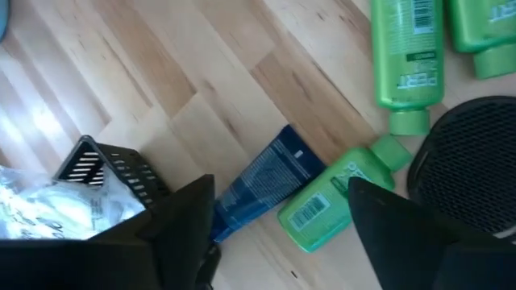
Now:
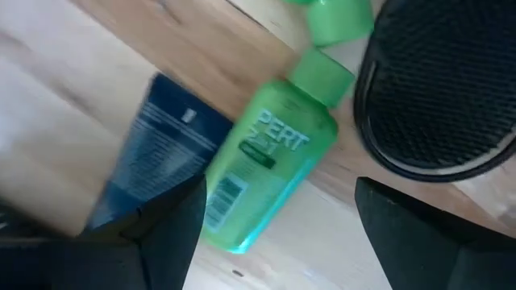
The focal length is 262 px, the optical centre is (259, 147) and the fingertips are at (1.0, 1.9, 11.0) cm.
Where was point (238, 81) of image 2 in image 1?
[335, 141]
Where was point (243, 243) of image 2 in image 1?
[313, 245]
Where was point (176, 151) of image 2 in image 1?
[285, 172]
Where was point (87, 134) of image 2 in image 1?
[229, 148]
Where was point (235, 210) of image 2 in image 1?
[316, 219]
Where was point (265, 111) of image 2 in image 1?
[353, 163]
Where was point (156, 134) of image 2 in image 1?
[277, 159]
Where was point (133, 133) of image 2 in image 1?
[264, 155]
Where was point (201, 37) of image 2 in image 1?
[320, 111]
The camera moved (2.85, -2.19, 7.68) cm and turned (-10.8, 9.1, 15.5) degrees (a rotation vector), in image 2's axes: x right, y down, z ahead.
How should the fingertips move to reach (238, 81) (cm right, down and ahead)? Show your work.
Same point in image 1: (335, 141)
Lens distortion: small
With the camera's turn undone = (335, 141) rotated by (10.8, -9.1, -15.5) degrees = (282, 78)
Parallax in x = 282 - 238 = 44 px
Pixels from centre = 282 - 259 = 23 px
Depth = (focal length · move right - pixels from centre · move ahead) / parallax = (262 · 2.85 - 23 · 7.68) / 44 = (746.7 - 176.64) / 44 = 570.06 / 44 = 13.0 cm
Right of the camera = (x - centre x) · depth / focal length = (238 - 259) · 13.0 / 262 = -1.0 cm
Down from the camera = (y - centre y) · depth / focal length = (81 - 147) · 13.0 / 262 = -3.3 cm
Offset = (right, down, depth) - fingertips = (-1.0, -3.3, 13.0) - (1.0, 1.9, 11.0) = (-2.0, -5.2, 2.0) cm
Between the fingers? no
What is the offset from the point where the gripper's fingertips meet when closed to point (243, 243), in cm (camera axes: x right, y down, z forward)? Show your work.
Same point in image 1: (313, 245)
Lens distortion: small
With the camera's turn undone = (313, 245) rotated by (10.8, -9.1, -15.5) degrees = (286, 180)
Parallax in y = 180 - 243 = -63 px
Pixels from centre = 180 - 147 = 33 px
Depth = (focal length · move down - pixels from centre · move ahead) / parallax = (262 · (-2.19) - 33 · 7.68) / (-63) = (-573.78 - 253.44) / (-63) = -827.22 / (-63) = 13.1 cm
Right of the camera = (x - centre x) · depth / focal length = (243 - 259) · 13.1 / 262 = -0.8 cm
Down from the camera = (y - centre y) · depth / focal length = (243 - 147) · 13.1 / 262 = 4.8 cm
Offset = (right, down, depth) - fingertips = (-0.8, 4.8, 13.1) - (1.0, 1.9, 11.0) = (-1.8, 2.9, 2.1) cm
Between the fingers? no
